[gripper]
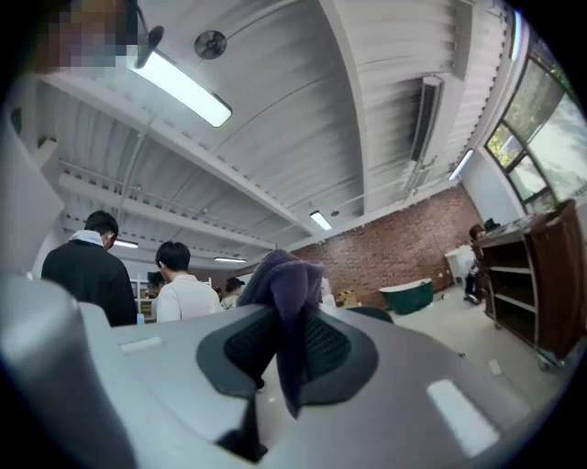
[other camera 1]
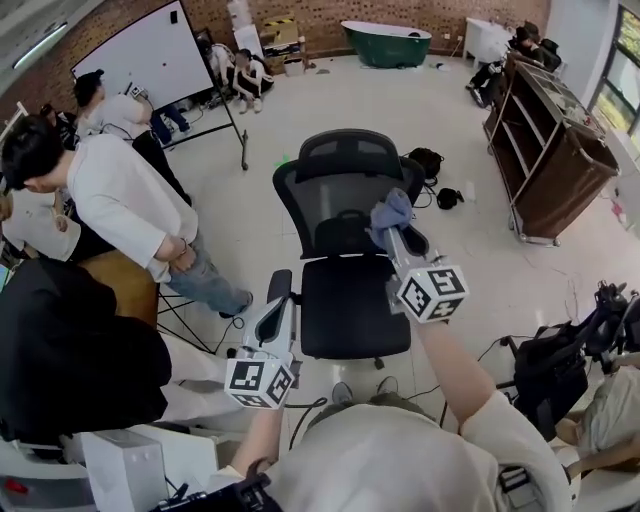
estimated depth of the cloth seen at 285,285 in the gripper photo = 2.8 inches.
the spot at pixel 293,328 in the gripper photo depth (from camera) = 2.7 inches.
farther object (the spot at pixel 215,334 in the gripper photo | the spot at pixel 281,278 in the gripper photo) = The spot at pixel 281,278 in the gripper photo.
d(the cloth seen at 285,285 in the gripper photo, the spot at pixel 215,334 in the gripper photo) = 1.6 inches.
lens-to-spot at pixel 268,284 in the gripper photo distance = 2.9 inches.
